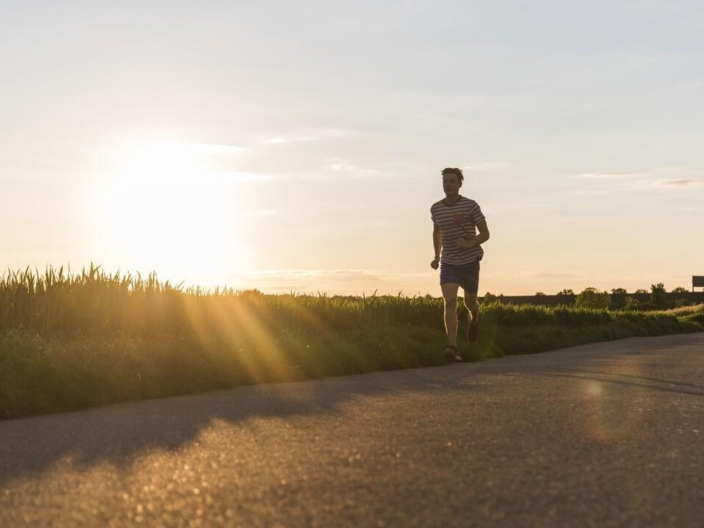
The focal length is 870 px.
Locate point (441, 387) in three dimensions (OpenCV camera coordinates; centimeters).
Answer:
(74, 103, 724)

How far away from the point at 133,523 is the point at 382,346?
27.0 ft

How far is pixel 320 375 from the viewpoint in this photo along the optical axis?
30.2ft

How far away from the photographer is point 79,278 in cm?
1112

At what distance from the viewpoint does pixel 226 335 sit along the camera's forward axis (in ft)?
31.8

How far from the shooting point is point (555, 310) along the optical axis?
25.9 m

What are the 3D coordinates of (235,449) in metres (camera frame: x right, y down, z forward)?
(-0.56, 0.90, 4.25)

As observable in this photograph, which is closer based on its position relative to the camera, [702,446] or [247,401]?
[702,446]

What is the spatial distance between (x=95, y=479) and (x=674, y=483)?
7.67 ft

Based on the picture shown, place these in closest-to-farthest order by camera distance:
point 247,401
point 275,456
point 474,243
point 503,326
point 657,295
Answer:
point 275,456 < point 247,401 < point 474,243 < point 503,326 < point 657,295

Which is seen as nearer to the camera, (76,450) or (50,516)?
(50,516)

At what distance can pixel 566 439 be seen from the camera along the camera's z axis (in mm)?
4399

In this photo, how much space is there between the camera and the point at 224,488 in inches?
132

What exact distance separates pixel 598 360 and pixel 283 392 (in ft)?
17.8

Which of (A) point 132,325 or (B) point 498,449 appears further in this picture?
(A) point 132,325

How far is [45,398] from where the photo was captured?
6.57 metres

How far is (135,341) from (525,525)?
22.5ft

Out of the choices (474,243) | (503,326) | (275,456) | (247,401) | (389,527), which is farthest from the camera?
(503,326)

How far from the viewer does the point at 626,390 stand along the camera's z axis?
6802 mm

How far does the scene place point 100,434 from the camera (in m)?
4.97

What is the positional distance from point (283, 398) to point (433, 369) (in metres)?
3.47

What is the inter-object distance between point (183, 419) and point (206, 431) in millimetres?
624

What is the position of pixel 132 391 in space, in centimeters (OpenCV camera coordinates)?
(-179, 104, 716)
